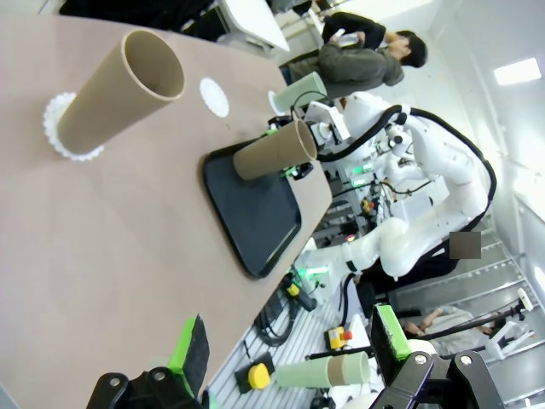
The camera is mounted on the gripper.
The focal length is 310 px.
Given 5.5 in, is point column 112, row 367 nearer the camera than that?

No.

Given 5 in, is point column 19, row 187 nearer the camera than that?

No.

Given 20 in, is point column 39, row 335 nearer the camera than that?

Yes.

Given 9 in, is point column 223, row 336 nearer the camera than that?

No.

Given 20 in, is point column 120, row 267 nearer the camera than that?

Yes.

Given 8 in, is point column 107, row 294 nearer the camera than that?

No.

